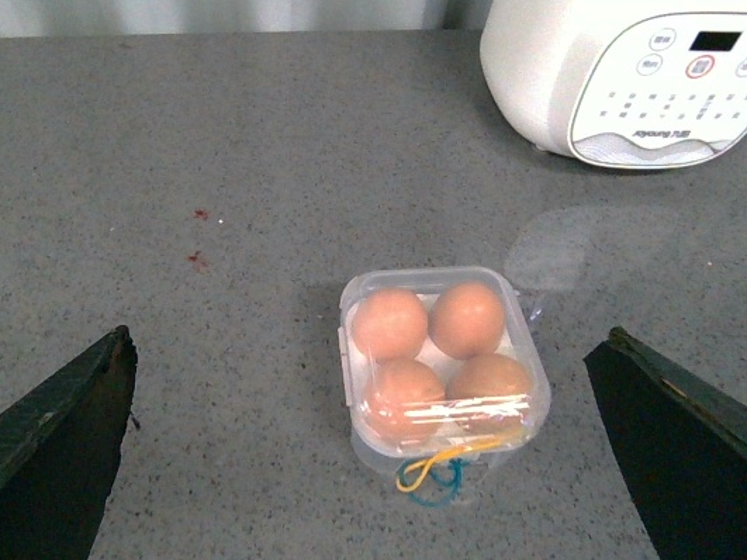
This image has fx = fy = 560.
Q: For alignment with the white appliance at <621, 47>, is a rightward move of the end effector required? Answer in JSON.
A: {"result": true}
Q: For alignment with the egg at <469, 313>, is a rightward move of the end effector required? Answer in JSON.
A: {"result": true}
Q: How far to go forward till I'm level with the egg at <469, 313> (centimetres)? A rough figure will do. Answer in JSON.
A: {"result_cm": 16}
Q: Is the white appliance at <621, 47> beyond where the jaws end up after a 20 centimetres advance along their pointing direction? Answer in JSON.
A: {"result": true}
